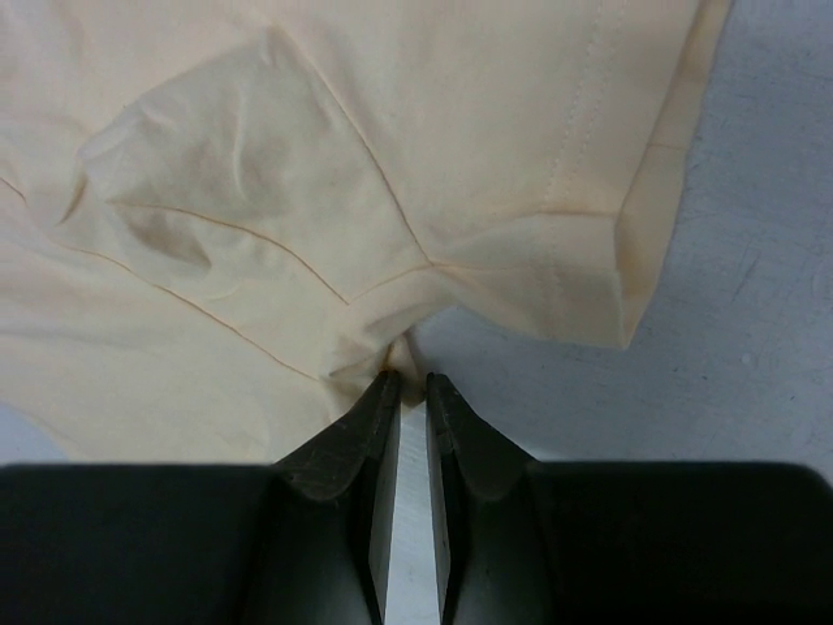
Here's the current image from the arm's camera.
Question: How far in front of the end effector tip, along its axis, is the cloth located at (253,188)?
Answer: 3.5 cm

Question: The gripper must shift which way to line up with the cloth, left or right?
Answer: Left

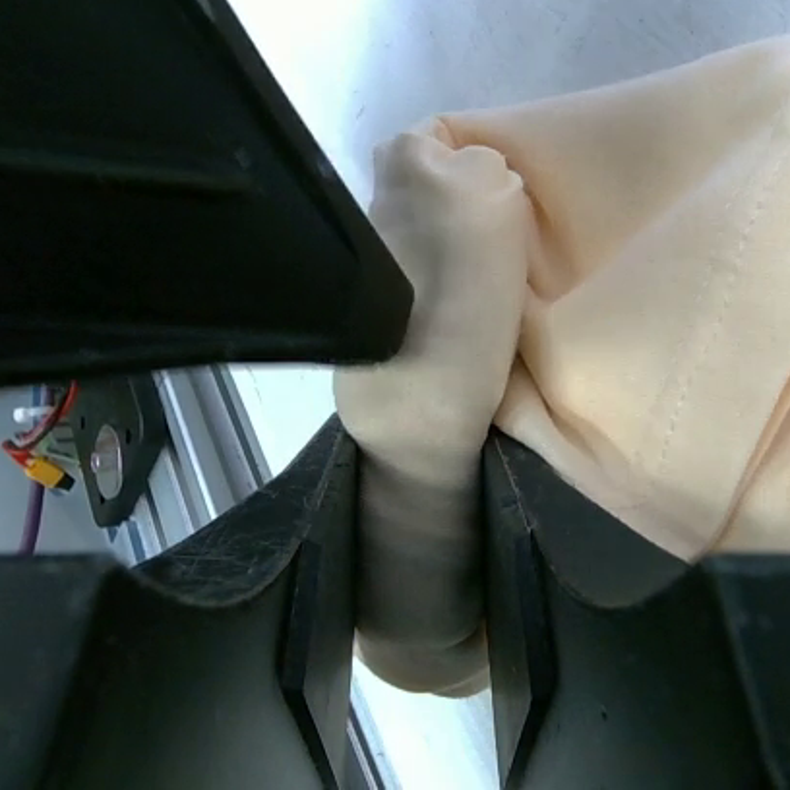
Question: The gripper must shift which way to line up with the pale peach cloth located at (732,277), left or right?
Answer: Right

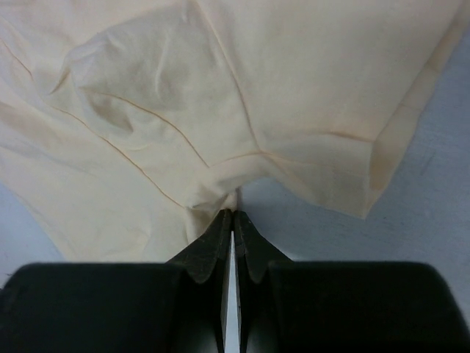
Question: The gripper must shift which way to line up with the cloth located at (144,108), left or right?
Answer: Left

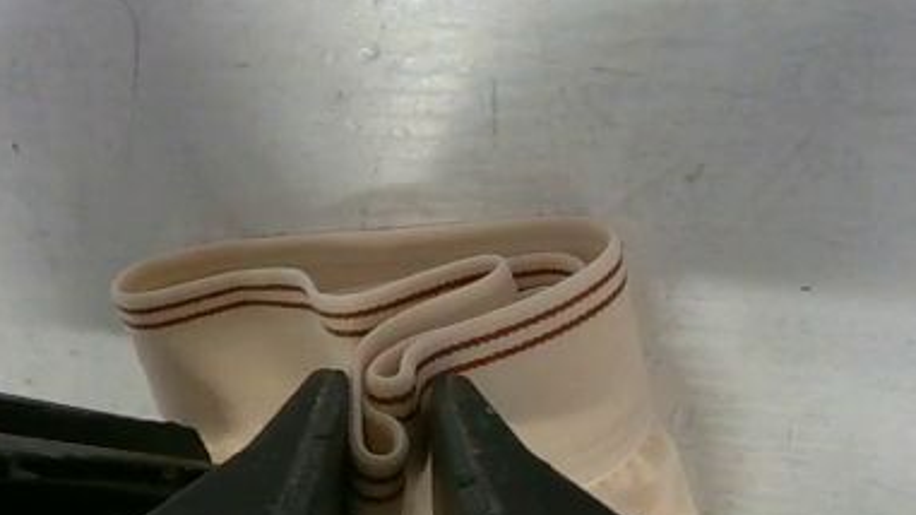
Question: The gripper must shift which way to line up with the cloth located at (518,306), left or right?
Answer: Right

